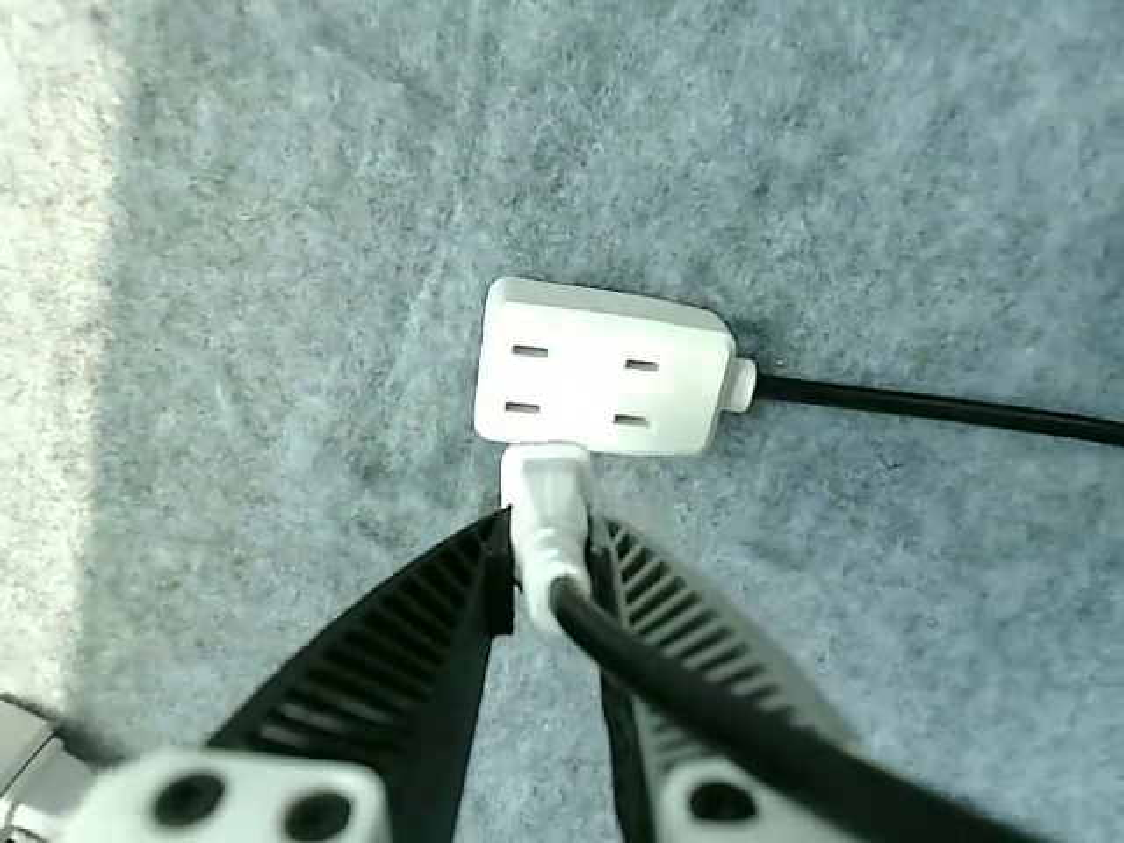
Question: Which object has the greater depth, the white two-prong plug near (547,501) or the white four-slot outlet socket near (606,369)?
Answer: The white four-slot outlet socket, I'd say.

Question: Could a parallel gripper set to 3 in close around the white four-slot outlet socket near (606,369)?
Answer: yes

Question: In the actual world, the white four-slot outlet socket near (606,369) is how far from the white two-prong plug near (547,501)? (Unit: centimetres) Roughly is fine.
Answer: Straight line: 3 cm.

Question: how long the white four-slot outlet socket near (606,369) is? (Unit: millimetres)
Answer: I'd guess 58 mm.

